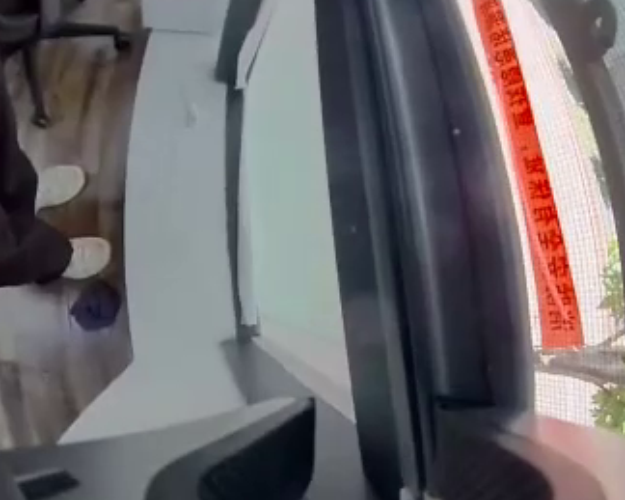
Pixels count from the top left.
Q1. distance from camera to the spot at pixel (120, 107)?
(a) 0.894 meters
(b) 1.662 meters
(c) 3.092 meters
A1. (a) 0.894 meters

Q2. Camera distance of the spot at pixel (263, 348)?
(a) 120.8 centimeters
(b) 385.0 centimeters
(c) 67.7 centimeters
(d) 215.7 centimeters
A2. (c) 67.7 centimeters

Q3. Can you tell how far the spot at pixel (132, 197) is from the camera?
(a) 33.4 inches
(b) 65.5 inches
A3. (a) 33.4 inches

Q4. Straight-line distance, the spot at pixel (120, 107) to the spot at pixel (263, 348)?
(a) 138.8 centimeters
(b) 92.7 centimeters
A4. (b) 92.7 centimeters

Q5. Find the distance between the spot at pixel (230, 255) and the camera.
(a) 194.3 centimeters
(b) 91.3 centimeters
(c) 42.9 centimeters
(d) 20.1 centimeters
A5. (b) 91.3 centimeters

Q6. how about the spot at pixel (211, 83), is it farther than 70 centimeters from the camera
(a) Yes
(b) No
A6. (a) Yes

